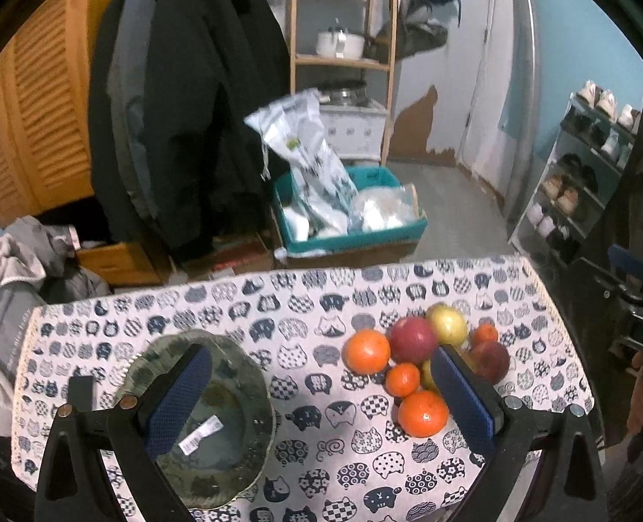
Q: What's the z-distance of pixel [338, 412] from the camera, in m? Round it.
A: 0.31 m.
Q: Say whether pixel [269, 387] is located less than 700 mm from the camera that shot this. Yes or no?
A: Yes.
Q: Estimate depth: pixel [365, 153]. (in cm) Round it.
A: 78 cm.
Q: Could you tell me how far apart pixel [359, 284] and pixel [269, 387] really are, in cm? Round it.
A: 23 cm.
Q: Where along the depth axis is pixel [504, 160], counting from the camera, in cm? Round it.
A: 138 cm.
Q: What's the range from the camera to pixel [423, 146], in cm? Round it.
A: 165 cm.
